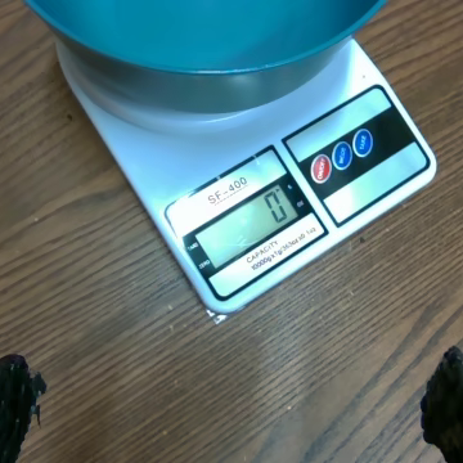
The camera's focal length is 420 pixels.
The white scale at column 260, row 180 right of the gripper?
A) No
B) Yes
B) Yes
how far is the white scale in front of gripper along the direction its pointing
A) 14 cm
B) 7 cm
A) 14 cm
